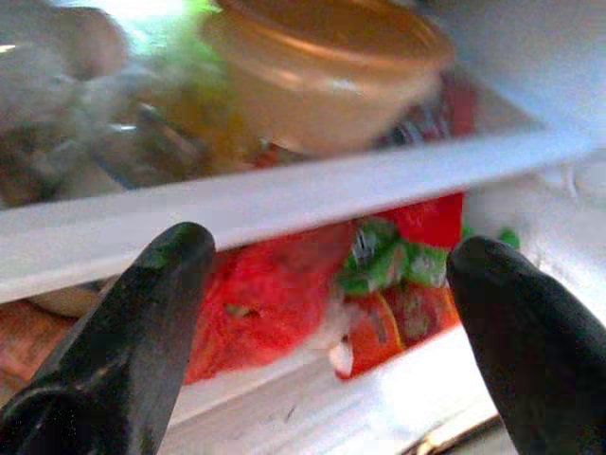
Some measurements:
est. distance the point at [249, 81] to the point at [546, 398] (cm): 15
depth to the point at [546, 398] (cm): 6
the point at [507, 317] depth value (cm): 7
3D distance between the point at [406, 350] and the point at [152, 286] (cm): 36
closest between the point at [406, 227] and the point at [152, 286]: point at [152, 286]
